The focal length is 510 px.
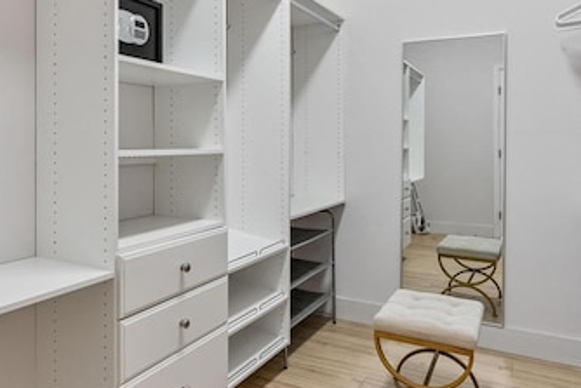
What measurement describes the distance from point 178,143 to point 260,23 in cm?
91

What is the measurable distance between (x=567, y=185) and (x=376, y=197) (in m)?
1.01

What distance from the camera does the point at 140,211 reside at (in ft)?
7.47

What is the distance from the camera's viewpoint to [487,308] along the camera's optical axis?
3.31 meters

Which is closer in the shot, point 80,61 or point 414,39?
point 80,61

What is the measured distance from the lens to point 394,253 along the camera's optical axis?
347cm

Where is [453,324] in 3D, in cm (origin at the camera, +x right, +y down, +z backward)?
(62, 51, -226)

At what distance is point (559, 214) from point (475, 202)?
40 centimetres

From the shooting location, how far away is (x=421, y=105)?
3331 mm

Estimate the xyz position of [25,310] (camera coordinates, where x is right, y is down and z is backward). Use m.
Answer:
(-0.91, 0.40, -1.68)

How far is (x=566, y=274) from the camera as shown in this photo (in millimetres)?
3151

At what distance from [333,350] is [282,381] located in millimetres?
493

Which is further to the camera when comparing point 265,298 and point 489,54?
point 489,54

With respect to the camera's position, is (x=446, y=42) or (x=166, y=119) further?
(x=446, y=42)

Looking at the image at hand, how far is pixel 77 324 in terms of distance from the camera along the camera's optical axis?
1626mm

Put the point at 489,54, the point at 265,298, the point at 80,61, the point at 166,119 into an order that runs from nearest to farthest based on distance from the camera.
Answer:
the point at 80,61 < the point at 166,119 < the point at 265,298 < the point at 489,54

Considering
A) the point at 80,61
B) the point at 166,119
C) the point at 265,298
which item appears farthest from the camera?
the point at 265,298

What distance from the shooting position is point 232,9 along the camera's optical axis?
2781 millimetres

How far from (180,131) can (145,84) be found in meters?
0.26

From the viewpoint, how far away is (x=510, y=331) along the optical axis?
3266mm

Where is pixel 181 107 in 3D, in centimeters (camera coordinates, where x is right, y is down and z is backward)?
(-48, -39, -219)

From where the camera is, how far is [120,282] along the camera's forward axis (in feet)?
5.07

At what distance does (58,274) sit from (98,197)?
0.85 feet
